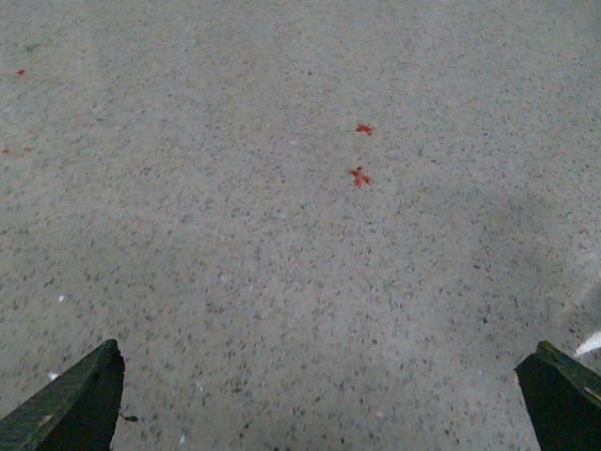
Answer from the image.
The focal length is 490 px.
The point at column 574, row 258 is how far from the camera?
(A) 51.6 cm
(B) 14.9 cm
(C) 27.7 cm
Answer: C
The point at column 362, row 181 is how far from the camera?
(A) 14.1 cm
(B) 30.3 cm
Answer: B
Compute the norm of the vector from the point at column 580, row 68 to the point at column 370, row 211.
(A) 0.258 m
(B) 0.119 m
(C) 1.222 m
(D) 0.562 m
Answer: A
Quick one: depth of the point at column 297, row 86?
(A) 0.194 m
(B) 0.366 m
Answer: B
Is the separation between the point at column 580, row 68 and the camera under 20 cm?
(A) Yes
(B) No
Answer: B
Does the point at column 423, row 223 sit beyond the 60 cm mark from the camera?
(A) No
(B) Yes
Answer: A
